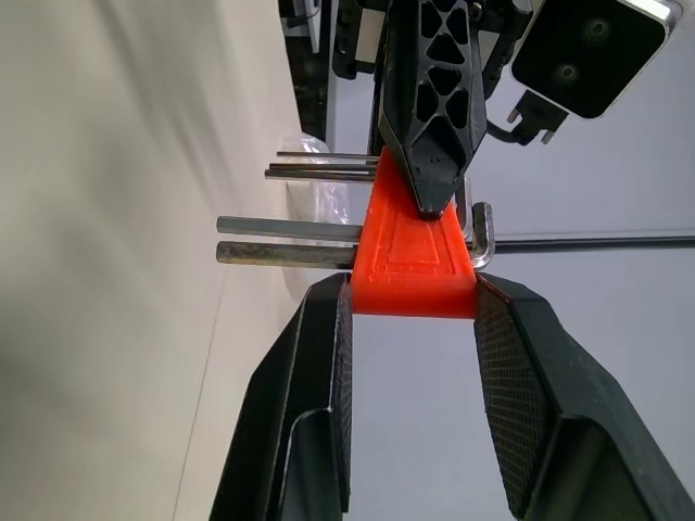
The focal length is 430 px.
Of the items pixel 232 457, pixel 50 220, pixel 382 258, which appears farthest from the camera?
pixel 50 220

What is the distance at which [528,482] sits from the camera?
0.209ft

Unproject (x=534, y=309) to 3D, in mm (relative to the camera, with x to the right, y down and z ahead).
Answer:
(34, 9, 75)

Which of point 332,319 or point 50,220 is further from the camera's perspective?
point 50,220

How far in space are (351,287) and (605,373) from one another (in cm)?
4.9

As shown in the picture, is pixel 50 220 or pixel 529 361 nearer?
pixel 529 361

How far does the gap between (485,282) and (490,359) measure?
0.015 meters

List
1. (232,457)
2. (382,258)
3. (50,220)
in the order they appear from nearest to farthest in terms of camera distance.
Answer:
(232,457), (382,258), (50,220)

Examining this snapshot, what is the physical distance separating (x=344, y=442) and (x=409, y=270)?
1.58 inches

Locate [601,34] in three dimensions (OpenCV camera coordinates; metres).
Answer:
(0.085, -0.074, 0.139)

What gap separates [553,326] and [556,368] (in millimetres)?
10

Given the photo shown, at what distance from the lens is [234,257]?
0.372ft

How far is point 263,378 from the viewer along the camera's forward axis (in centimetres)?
6.7

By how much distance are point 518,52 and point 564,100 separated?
0.024 m

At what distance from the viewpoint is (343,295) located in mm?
84

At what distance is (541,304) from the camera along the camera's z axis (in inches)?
3.04

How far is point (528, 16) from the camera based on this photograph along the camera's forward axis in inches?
5.49

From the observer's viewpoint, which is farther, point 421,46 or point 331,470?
point 421,46

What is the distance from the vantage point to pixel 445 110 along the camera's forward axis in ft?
0.355

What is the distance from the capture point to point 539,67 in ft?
0.507

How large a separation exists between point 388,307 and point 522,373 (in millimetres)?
34

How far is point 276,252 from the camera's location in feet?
0.370

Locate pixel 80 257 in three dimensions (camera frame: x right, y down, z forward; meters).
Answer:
(-0.101, -0.001, 0.166)
